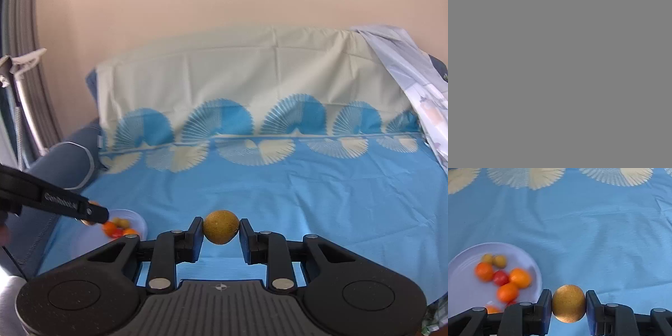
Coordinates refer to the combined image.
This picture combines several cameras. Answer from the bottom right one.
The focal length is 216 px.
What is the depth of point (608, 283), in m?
0.405
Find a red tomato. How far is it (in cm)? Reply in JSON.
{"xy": [500, 278], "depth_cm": 37.4}
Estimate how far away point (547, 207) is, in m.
0.534
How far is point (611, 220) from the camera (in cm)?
51.7
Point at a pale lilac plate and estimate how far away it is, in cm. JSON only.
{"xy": [459, 278], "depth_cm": 38.0}
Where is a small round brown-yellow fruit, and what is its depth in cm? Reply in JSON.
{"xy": [568, 303], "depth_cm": 12.7}
